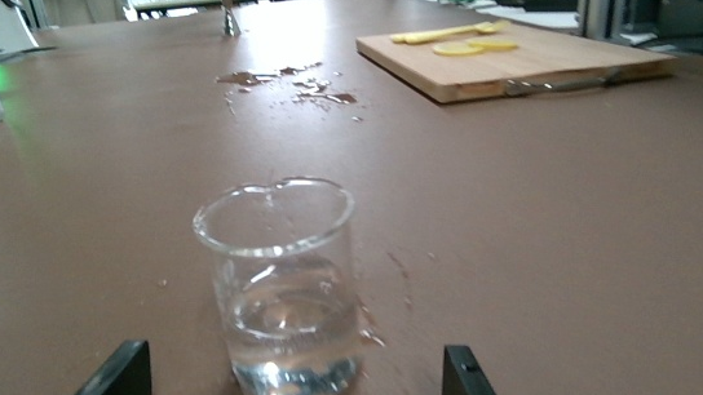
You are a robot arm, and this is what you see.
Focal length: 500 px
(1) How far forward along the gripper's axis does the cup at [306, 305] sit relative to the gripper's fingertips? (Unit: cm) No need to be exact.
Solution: 3 centimetres
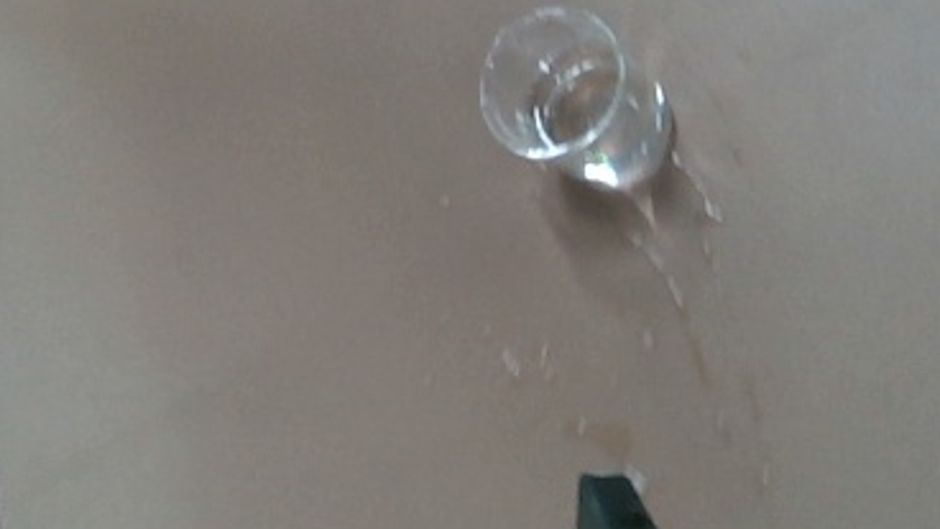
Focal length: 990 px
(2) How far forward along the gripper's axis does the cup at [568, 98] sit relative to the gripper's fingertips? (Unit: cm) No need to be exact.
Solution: 21 centimetres
